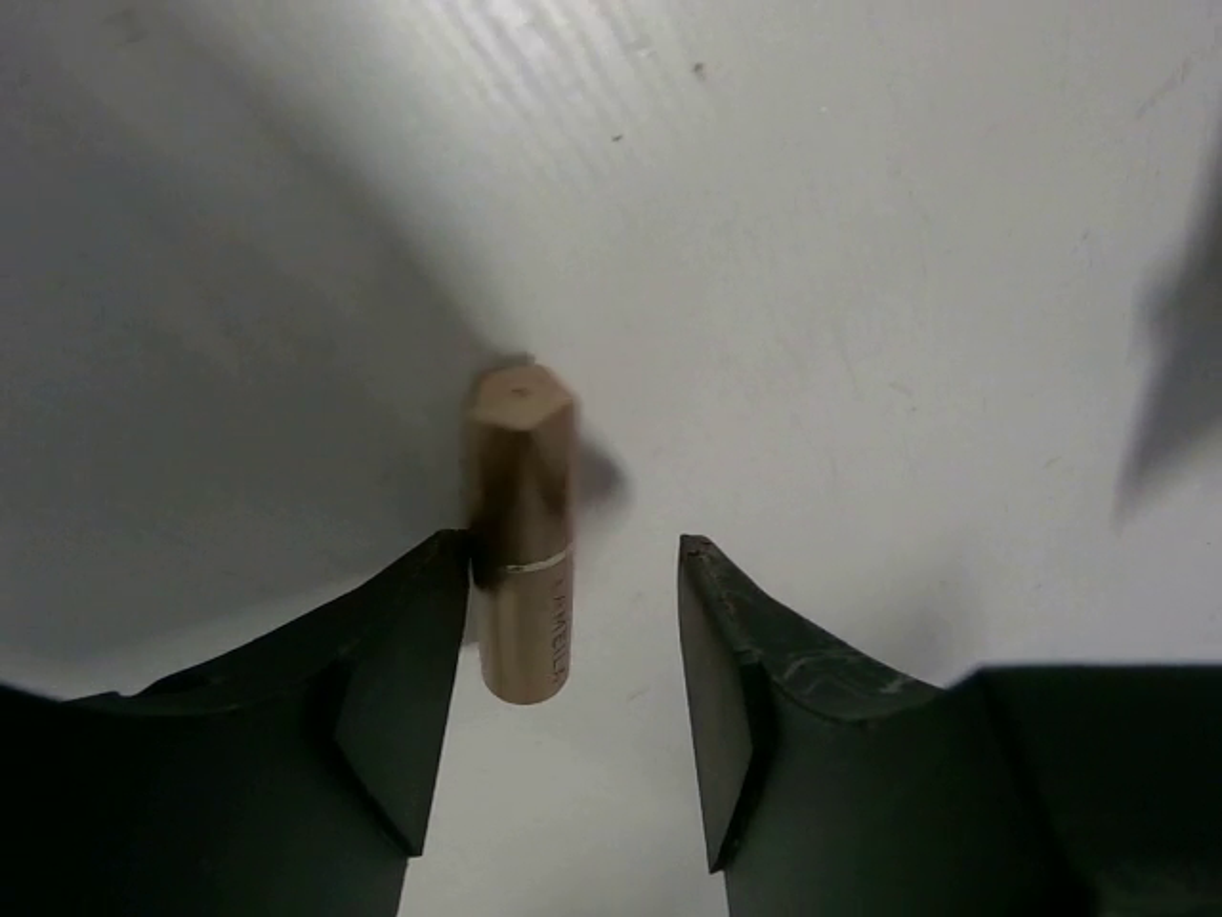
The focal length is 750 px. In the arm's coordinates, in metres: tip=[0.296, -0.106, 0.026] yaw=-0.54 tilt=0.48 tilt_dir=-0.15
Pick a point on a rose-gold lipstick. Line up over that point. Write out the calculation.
Rose-gold lipstick: at (520, 545)
Spot straight below the gripper: (569, 550)
Gap right in the image ≈ -0.011 m
Gap up in the image ≈ 0.009 m
Image right, in the arm's axes = (cos(yaw), sin(yaw)) = (cos(-0.54), sin(-0.54)) = (0.858, -0.514)
Image up, in the arm's axes = (-sin(yaw), cos(yaw)) = (0.514, 0.858)
Move = gap right × image right + gap up × image up = -0.011 × (0.858, -0.514) + 0.009 × (0.514, 0.858) = (-0.005, 0.013) m
New position = tip + move = (0.296, -0.106) + (-0.005, 0.013) = (0.291, -0.093) m
Length of the move = √((-0.005)² + 0.013²) = 0.014 m
Already lined up (within 0.02 m)? 0.014 < 0.02, so yes
